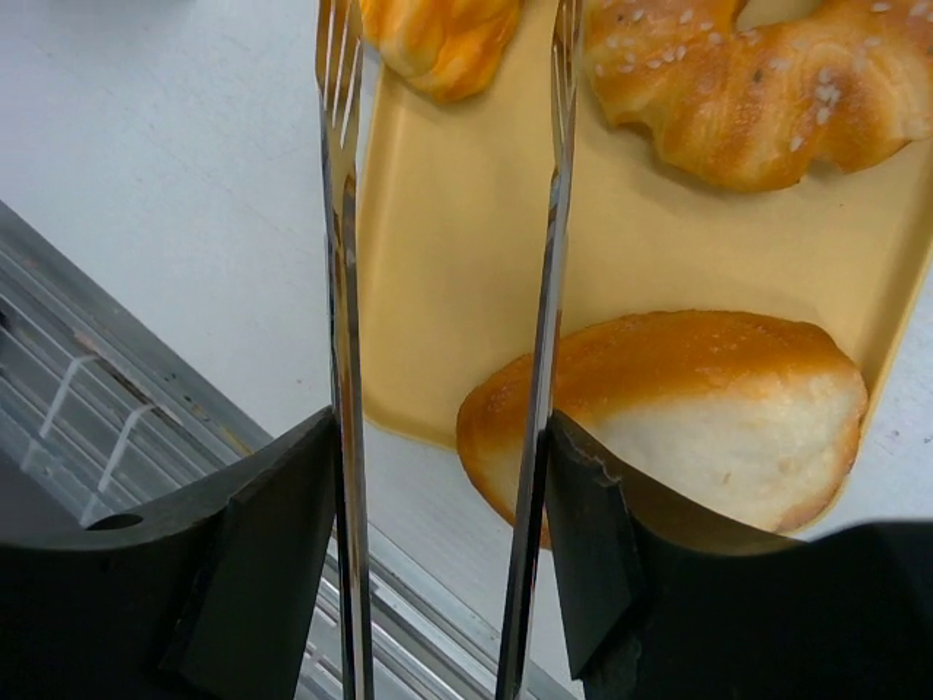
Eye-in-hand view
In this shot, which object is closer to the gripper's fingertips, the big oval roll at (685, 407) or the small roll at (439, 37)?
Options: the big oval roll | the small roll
the big oval roll
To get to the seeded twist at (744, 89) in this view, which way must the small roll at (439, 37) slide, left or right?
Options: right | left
right
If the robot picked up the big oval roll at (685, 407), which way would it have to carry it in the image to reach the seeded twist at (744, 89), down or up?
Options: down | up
up
